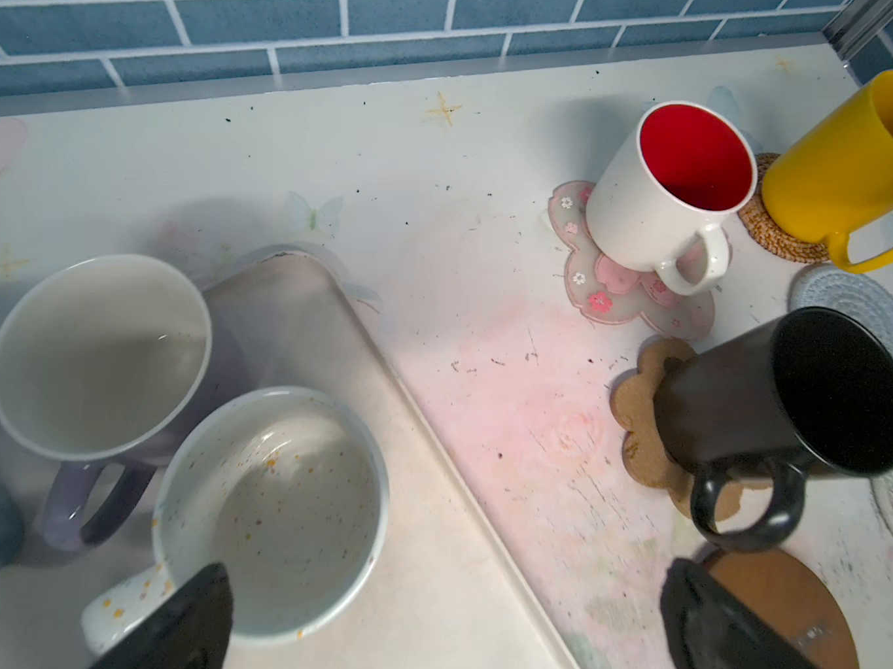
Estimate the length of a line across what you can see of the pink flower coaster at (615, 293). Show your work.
Real span ≈ 13.9 cm
Opposite edges: (548, 212), (685, 339)
Span in the image = √((685 − 548)² + (339 − 212)²) = 187 px
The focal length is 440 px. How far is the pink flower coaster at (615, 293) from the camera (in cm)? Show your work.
Depth = focal length × real span ÷ span in the image = 440 × 13.9 ÷ 187 = 32.7 cm
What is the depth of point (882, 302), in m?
0.375
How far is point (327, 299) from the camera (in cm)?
30.3
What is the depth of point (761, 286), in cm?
36.6
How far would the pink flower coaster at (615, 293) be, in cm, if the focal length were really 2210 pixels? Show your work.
Depth = focal length × real span ÷ span in the image = 2210 × 13.9 ÷ 187 = 164.3 cm
